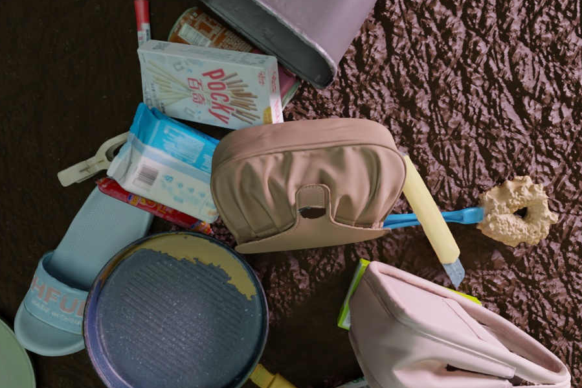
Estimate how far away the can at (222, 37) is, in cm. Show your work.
Edges: (176, 20), (297, 90)
Physical size parallel to the image plane: about 15.7 cm
Size in pixels = sqrt((297 - 176)^2 + (90 - 20)^2) = 140 px
Focal length: about 590 px
Distance = focal length * physical size / size in pixels = 590 * 15.7 / 140 = 66.2 cm
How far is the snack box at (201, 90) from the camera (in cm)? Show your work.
Edges: (141, 77), (280, 96)
Physical size parallel to the image plane: about 15.3 cm
Size in pixels = sqrt((280 - 141)^2 + (96 - 77)^2) = 140 px
Distance = focal length * physical size / size in pixels = 590 * 15.3 / 140 = 64.5 cm
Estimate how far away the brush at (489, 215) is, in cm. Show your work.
Edges: (387, 228), (539, 184)
Physical size parallel to the image plane: about 18.8 cm
Size in pixels = sqrt((539 - 387)^2 + (228 - 184)^2) = 158 px
Distance = focal length * physical size / size in pixels = 590 * 18.8 / 158 = 70.2 cm
